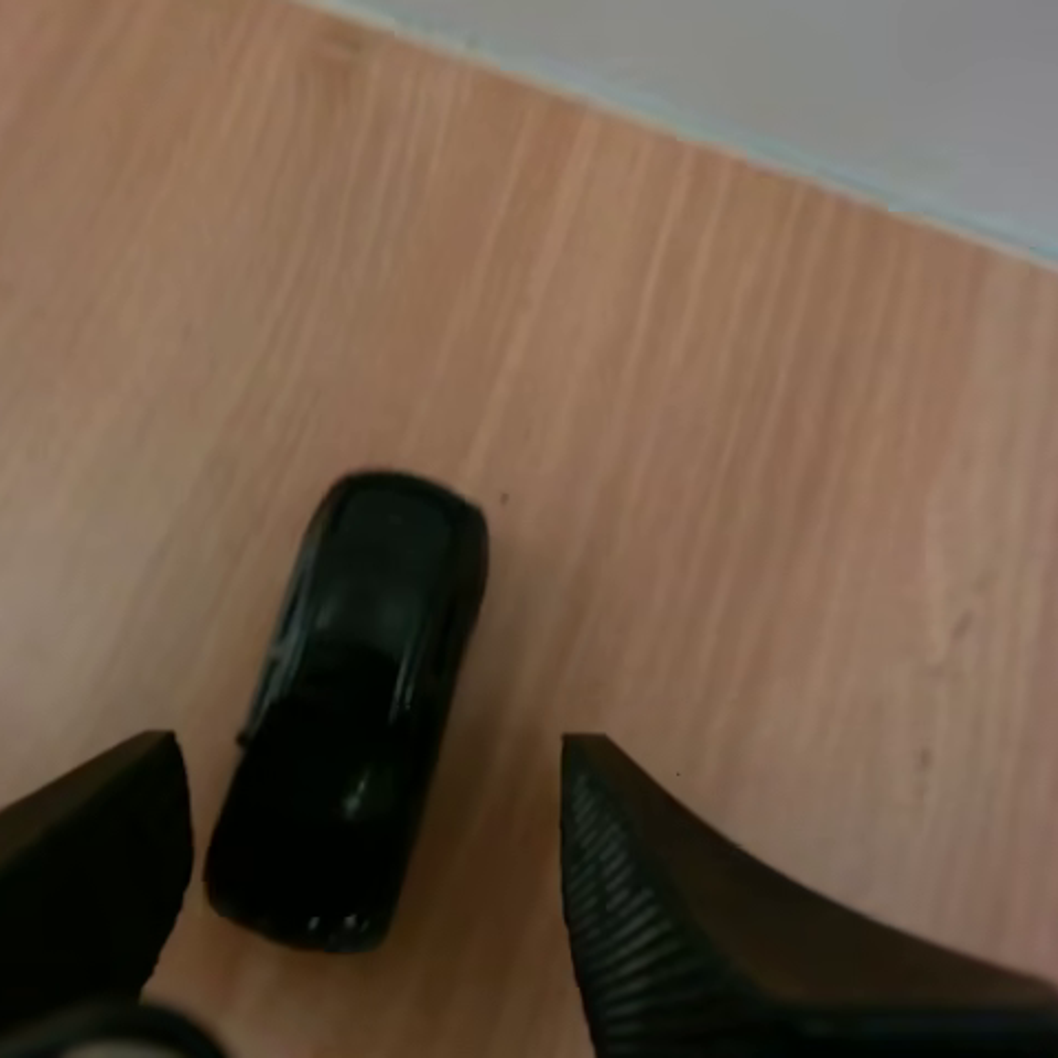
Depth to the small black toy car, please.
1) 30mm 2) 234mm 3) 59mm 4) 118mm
4)
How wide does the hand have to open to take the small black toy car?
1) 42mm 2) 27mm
2)
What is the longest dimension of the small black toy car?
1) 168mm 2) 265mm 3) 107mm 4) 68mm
4)
